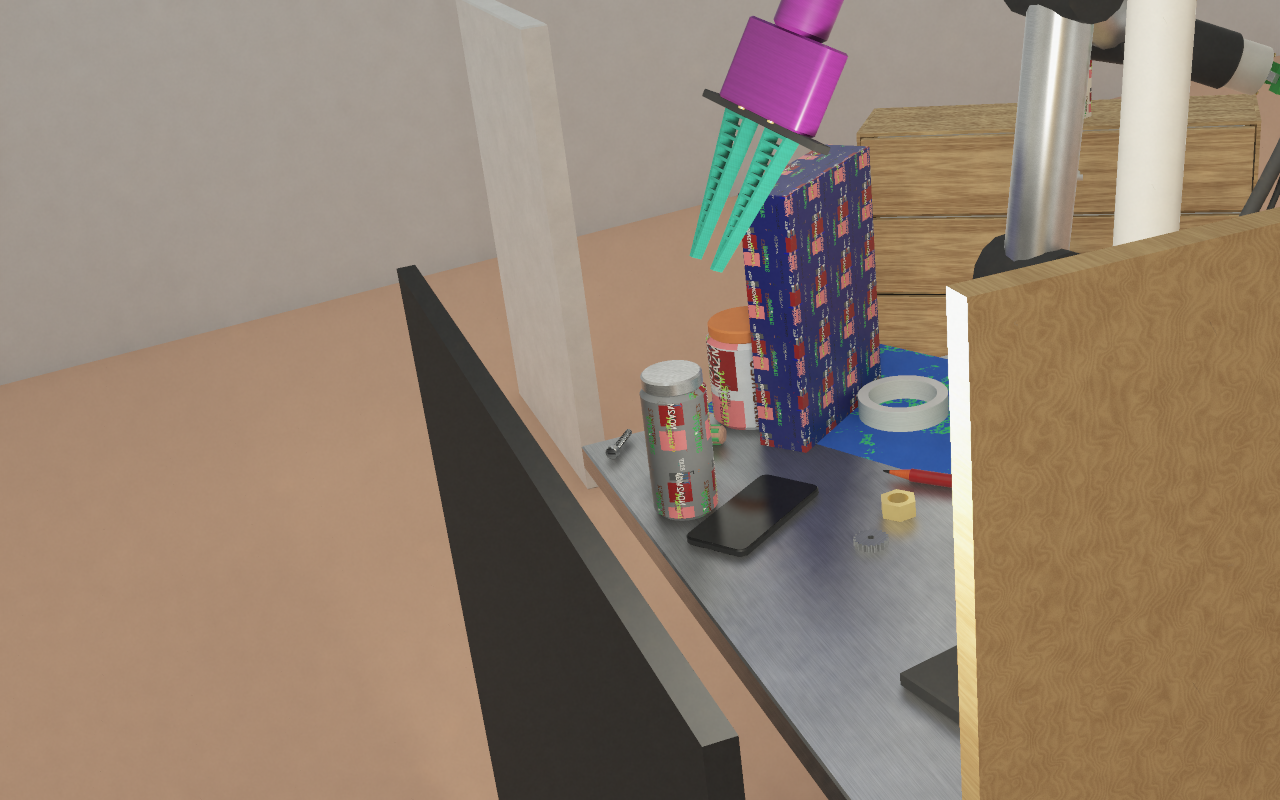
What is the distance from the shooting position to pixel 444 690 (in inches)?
103.89

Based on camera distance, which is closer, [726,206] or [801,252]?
[801,252]

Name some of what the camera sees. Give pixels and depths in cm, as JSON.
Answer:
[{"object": "phone", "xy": [752, 515], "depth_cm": 144.1}]

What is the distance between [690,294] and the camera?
441.3 cm

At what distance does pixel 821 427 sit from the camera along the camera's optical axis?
1591mm

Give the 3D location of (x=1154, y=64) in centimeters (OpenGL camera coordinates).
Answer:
(43.8, 28.6, -123.6)

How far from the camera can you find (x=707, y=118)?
203.59 inches

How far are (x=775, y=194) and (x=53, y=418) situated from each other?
318.2 centimetres

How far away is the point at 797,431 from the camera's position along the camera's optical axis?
5.133ft

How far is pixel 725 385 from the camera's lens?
162.1 cm

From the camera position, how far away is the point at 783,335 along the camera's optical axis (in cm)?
152.4

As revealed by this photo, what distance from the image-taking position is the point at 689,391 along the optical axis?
1408 millimetres

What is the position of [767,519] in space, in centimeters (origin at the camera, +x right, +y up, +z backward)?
(12.6, -11.8, -143.0)

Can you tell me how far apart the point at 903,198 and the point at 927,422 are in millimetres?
1272

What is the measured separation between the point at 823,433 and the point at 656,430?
0.254 meters

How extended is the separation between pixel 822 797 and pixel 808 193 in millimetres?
1134

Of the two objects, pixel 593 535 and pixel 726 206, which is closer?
pixel 593 535

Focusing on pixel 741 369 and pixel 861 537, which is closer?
pixel 861 537
